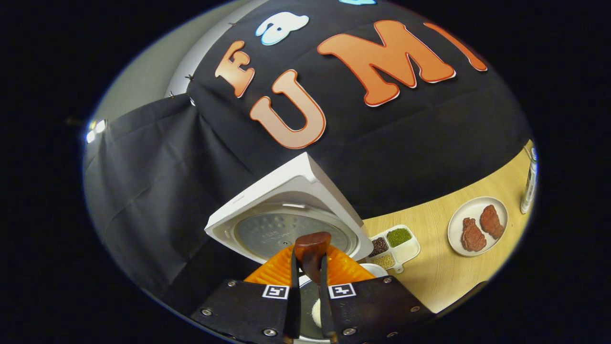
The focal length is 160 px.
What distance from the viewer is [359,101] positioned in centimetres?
41.1

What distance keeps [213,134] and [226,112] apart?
190 mm

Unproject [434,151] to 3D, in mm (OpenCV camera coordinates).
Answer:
(442, -96, 388)

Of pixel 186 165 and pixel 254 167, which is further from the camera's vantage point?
pixel 254 167

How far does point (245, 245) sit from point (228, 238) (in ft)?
0.104

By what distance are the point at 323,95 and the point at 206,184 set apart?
0.662 meters

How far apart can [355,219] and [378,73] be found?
46.5 centimetres

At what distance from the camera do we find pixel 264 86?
50.3cm

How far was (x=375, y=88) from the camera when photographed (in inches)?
14.20

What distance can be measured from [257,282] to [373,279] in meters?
0.072

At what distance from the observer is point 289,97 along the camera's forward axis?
0.493 m

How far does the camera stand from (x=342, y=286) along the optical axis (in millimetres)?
62

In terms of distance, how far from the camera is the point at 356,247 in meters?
0.185

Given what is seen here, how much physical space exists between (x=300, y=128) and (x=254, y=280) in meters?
0.572

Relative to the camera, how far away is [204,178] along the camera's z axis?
24.25 inches

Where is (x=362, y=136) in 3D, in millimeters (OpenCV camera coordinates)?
(192, -152, 489)

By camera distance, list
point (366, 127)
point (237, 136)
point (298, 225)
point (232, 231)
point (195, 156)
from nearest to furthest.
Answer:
point (298, 225)
point (232, 231)
point (366, 127)
point (195, 156)
point (237, 136)

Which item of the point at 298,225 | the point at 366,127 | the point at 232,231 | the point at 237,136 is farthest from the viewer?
the point at 237,136

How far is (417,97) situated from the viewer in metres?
0.317

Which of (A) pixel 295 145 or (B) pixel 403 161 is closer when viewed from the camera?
(B) pixel 403 161

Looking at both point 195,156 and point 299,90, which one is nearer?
point 299,90

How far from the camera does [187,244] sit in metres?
0.410

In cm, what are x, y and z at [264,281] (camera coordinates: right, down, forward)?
(-2.8, 7.8, 7.3)
